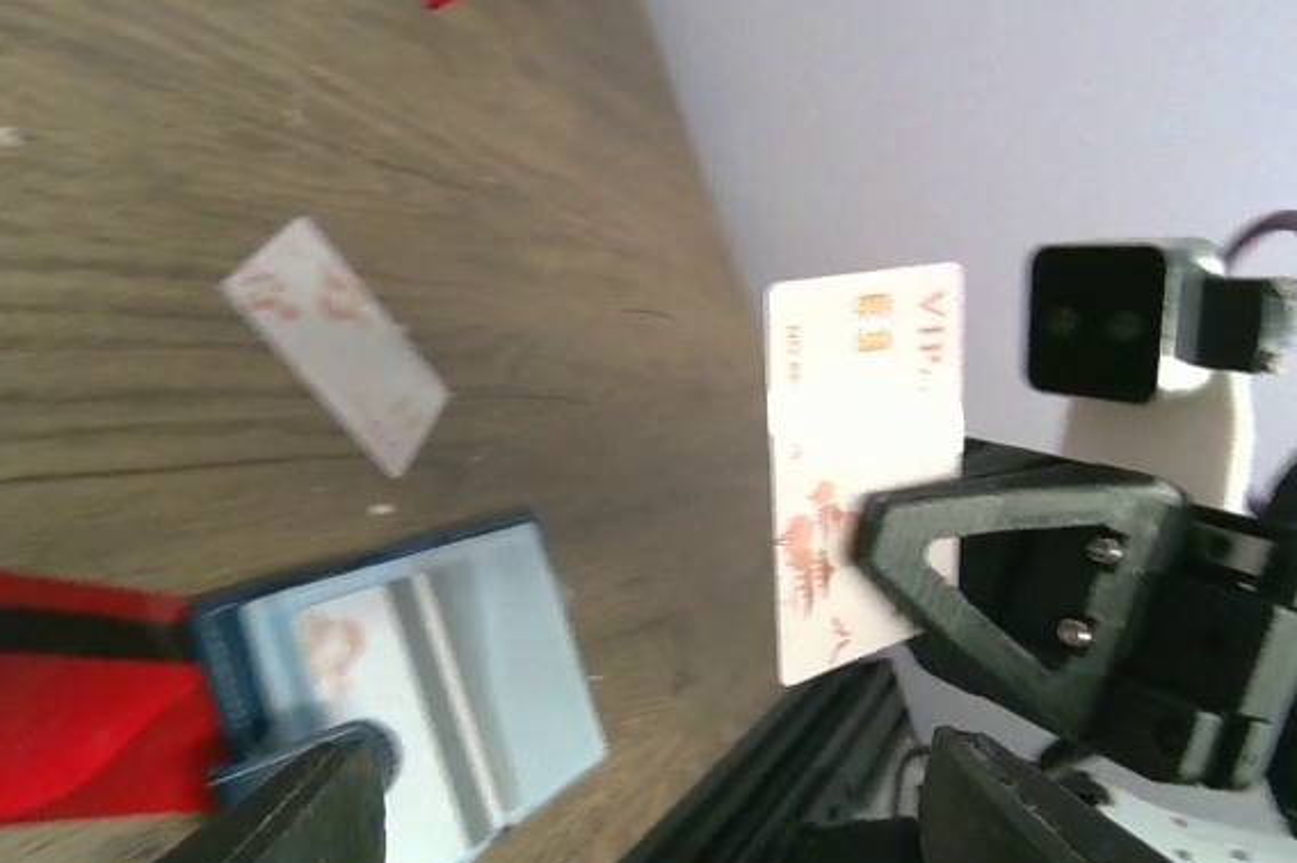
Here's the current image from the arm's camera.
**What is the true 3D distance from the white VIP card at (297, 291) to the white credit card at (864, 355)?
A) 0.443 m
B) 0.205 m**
B

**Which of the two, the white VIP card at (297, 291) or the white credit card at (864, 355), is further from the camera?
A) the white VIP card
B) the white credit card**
A

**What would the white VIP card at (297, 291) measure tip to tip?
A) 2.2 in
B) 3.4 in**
B

